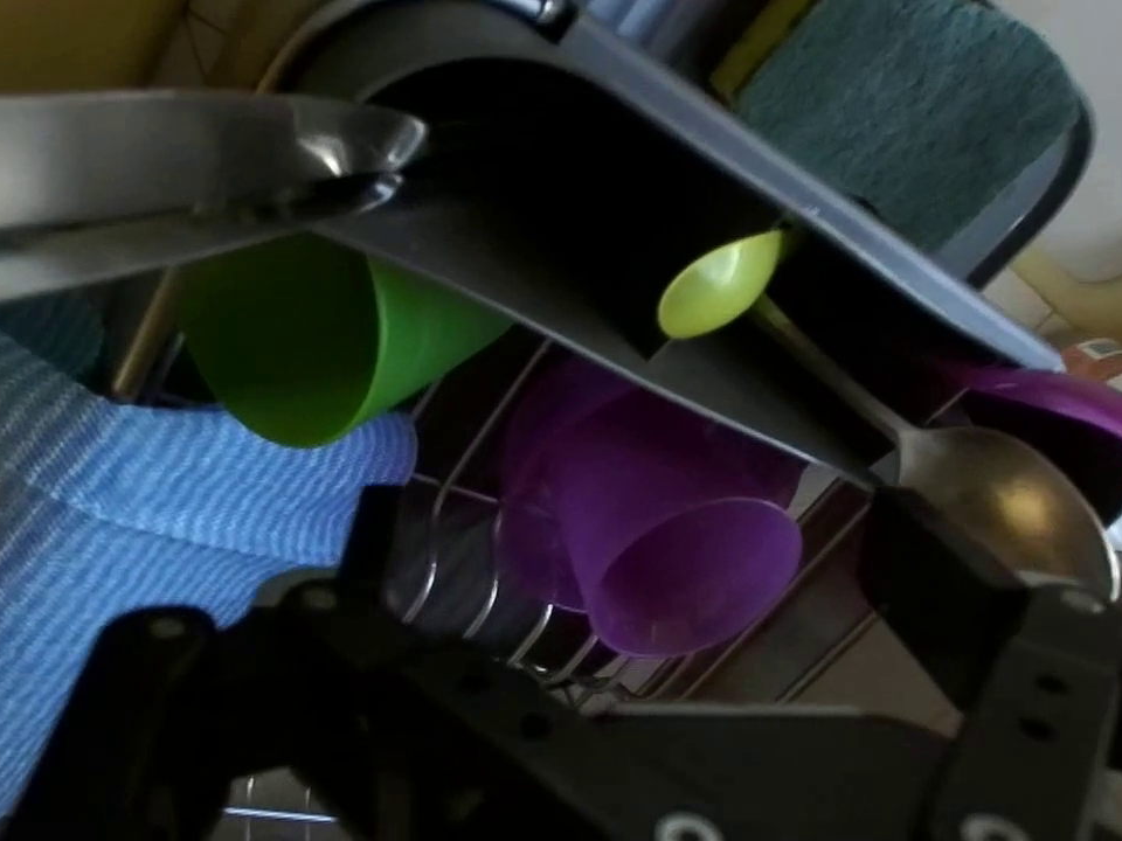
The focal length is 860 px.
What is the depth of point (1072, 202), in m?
0.478
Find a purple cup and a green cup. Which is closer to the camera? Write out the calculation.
Purple cup: pixel (645, 527), depth ≈ 26.9 cm
Green cup: pixel (324, 334), depth ≈ 21.3 cm
Depths: 21.3 < 26.9
Closer to the camera: green cup
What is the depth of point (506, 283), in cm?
19.6
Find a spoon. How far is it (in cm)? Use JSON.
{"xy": [978, 474], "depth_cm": 24.7}
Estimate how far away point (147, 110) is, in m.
0.113
